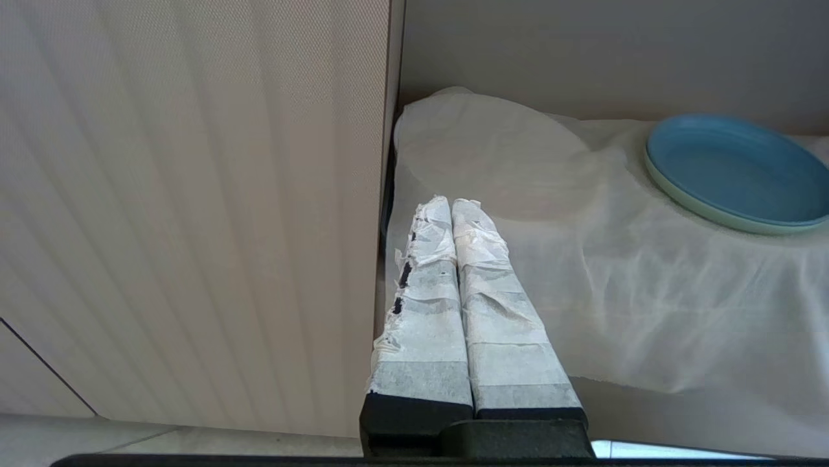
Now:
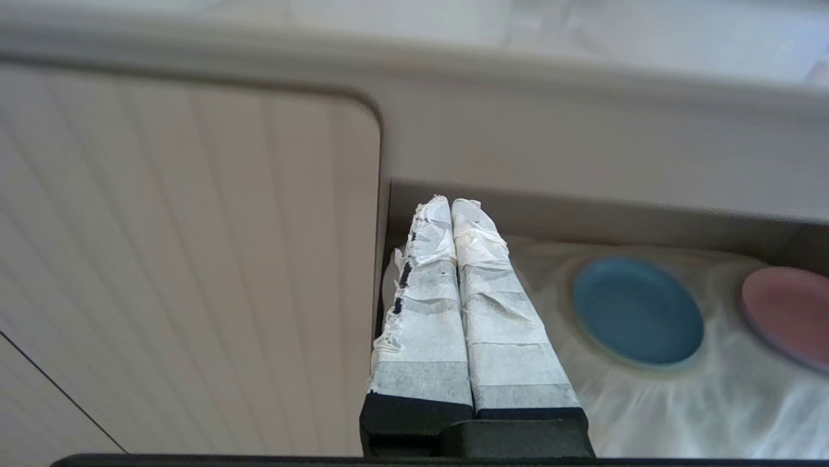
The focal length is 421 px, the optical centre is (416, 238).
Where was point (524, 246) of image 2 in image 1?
[572, 120]
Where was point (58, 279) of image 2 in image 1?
out of view
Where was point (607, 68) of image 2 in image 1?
out of view
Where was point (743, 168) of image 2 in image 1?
out of view
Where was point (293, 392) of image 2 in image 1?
[271, 240]
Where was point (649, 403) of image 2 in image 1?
[771, 278]
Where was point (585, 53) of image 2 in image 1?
out of view
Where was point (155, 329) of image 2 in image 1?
[43, 92]
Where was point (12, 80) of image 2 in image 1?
out of view
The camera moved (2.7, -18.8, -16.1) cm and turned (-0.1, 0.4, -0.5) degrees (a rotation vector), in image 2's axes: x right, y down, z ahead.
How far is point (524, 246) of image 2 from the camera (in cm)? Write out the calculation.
Same point in image 1: (572, 120)
Lens distortion: small
With the camera's turn undone = (572, 120) rotated by (0.1, -0.4, 0.5) degrees = (570, 121)
Shift in y = 121 - 246 = -125 px
Pixels from centre = 121 - 238 = -117 px
Depth = (focal length * move down - pixels from centre * move ahead) / shift = (421 * (-18.8) - (-117) * (-16.1)) / (-125) = (-7914.8 - 1883.7) / (-125) = -9798.5 / (-125) = 78.4 cm
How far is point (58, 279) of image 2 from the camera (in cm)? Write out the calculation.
Same point in image 1: out of view, so can't triangulate
Depth ~ 37.3 cm
